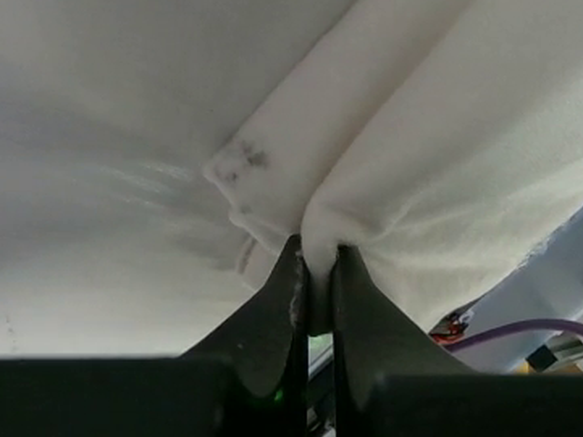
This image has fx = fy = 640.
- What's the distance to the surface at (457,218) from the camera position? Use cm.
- 15.1 cm.
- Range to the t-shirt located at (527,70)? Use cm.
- I'd say 12.4 cm.
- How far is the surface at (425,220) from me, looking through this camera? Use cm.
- Maybe 14.6 cm.
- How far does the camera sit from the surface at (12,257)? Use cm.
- Close to 13.7 cm.
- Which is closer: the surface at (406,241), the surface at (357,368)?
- The surface at (357,368).
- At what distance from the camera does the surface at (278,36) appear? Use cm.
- The depth is 12.8 cm.
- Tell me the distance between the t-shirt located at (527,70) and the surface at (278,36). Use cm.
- Approximately 5.1 cm.
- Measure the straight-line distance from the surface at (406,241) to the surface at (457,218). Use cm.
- Around 1.4 cm, point to point.
